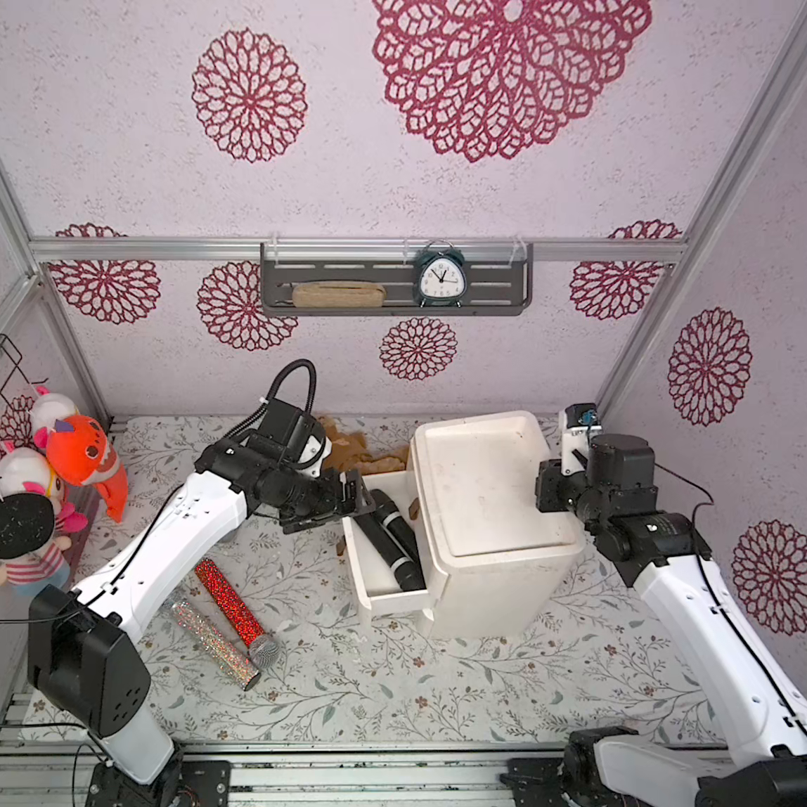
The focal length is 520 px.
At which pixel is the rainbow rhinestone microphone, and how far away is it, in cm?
(219, 649), 85.6 cm
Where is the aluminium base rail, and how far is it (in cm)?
(277, 792), 76.4 cm
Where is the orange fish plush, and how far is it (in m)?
(80, 448), 0.901 m
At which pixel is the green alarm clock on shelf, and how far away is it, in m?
(441, 275), 0.918 m
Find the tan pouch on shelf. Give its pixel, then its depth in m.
(304, 294), 0.904 m
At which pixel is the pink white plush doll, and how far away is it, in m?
(32, 470), 0.870 m
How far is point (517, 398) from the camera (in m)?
1.259
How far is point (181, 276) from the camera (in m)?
1.003
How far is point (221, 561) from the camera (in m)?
1.004
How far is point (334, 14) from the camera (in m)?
0.707
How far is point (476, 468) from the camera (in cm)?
82.8
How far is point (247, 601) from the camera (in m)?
0.951
